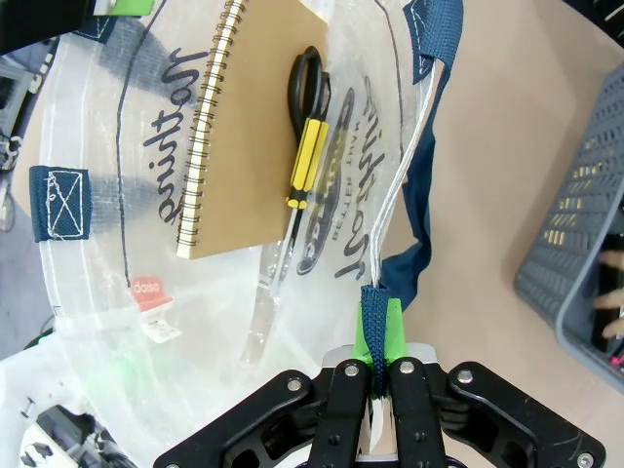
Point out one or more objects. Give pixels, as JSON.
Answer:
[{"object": "brown spiral notebook", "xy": [254, 127]}, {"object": "red label", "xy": [148, 293]}, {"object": "navy strap handle", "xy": [426, 147]}]

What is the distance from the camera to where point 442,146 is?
0.329 m

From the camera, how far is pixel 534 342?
1.020 feet

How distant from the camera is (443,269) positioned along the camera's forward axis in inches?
13.07

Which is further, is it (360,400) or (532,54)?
(532,54)

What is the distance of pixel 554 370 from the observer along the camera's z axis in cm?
30.5

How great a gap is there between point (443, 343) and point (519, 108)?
258 mm

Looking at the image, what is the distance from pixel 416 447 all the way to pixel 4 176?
2.112m

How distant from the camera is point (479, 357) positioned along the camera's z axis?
32.4 centimetres

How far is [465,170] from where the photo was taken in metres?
0.325

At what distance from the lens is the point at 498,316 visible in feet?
1.049

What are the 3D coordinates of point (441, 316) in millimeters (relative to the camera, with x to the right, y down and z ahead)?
(133, 72, 333)

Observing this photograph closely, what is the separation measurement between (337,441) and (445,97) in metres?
0.344

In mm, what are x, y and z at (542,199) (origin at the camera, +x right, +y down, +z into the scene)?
(240, -46, 307)

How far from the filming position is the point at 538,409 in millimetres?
75

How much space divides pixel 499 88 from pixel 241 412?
378 mm

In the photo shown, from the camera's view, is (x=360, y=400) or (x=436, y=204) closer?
(x=360, y=400)

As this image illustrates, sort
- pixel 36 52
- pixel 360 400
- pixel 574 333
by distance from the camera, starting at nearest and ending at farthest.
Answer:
pixel 360 400 → pixel 574 333 → pixel 36 52
